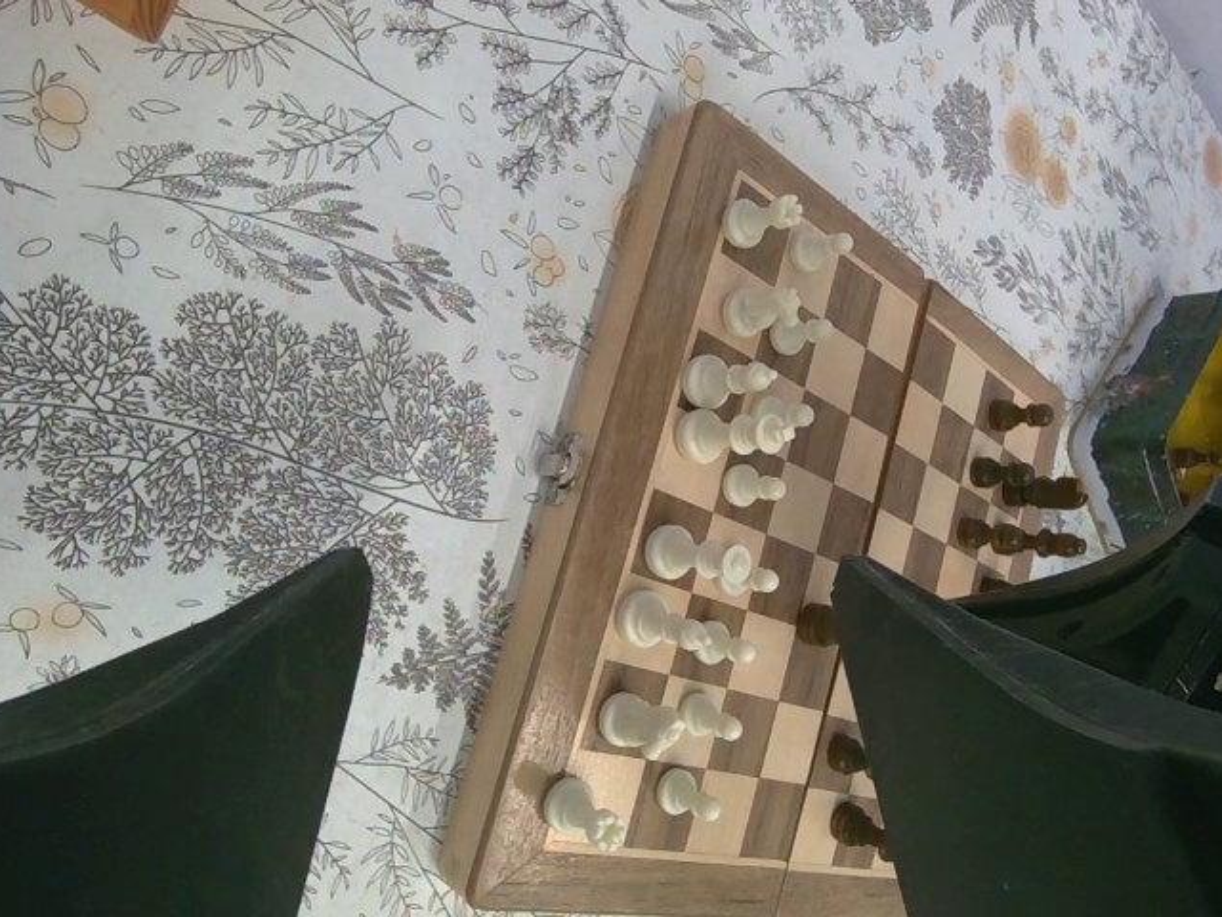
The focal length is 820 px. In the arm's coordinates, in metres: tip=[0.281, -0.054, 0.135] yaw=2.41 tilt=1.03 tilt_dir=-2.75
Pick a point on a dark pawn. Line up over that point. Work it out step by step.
Dark pawn: pixel (986, 472)
Where the gripper would land: (367, 530)
Offset right in the picture ~ 0.293 m
Offset up in the picture ~ 0.019 m
Picture right, in the arm's axes = (cos(yaw), sin(yaw)) = (cos(2.41), sin(2.41)) = (-0.744, 0.668)
Picture up, in the arm's axes = (-sin(yaw), cos(yaw)) = (-0.668, -0.744)
Move = offset right * picture right + offset up * picture up = 0.293 * (-0.744, 0.668) + 0.019 * (-0.668, -0.744) = (-0.231, 0.182) m
Target = tip + move = (0.281, -0.054) + (-0.231, 0.182) = (0.050, 0.128) m
Length of the move = sqrt((-0.231)**2 + 0.182**2) = 0.294 m
Already lined up (within 0.02 m)? 0.294 >= 0.02, so no
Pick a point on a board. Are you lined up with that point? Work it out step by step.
Board: pixel (694, 868)
Where the gripper would land: (367, 530)
Offset right in the picture ~ 0.116 m
Offset up in the picture ~ -0.129 m
Picture right, in the arm's axes = (cos(yaw), sin(yaw)) = (cos(2.41), sin(2.41)) = (-0.744, 0.668)
Picture up, in the arm's axes = (-sin(yaw), cos(yaw)) = (-0.668, -0.744)
Move = offset right * picture right + offset up * picture up = 0.116 * (-0.744, 0.668) + (-0.129) * (-0.668, -0.744) = (0.000, 0.173) m
Target = tip + move = (0.281, -0.054) + (0.000, 0.173) = (0.281, 0.119) m
Length of the move = sqrt(0.000**2 + 0.173**2) = 0.173 m
Lined up (within 0.02 m)? 0.173 >= 0.02, so no
